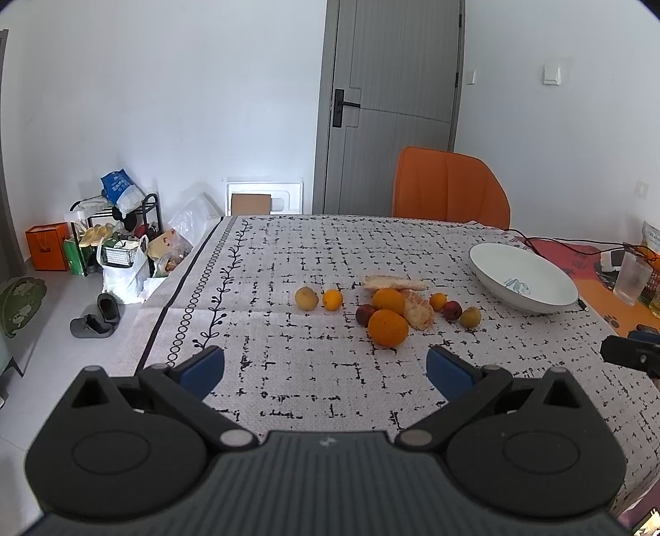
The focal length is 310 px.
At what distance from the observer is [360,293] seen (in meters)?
0.400

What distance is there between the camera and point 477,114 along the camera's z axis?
4.724 ft

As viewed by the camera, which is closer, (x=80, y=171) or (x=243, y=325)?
(x=243, y=325)

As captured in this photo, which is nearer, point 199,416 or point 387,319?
point 199,416

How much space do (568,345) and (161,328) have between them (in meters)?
0.515

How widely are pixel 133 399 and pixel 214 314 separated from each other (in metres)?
0.264

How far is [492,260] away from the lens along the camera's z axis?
0.484 meters

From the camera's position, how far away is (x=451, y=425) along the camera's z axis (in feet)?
0.206

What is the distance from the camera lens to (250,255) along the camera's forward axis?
1.555 ft

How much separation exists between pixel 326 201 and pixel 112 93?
1.600 metres

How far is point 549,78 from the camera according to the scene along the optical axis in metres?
0.823

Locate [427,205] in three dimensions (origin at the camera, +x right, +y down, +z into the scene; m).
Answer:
(0.312, -0.220, 0.905)

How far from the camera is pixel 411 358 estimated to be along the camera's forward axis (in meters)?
0.300

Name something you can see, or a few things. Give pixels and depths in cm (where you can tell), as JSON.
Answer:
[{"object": "empty white bowl", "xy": [524, 277], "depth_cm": 46.3}, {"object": "glass", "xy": [631, 278]}, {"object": "patterned grey cloth", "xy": [314, 255], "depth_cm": 48.2}, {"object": "large orange", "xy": [387, 327], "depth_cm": 30.3}, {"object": "orange chair", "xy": [450, 189], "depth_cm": 95.0}]

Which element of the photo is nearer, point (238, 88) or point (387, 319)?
point (387, 319)

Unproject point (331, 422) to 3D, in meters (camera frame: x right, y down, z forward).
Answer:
(0.002, 0.117, 0.226)

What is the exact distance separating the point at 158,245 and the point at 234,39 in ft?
4.205

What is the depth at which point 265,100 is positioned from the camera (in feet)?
4.986
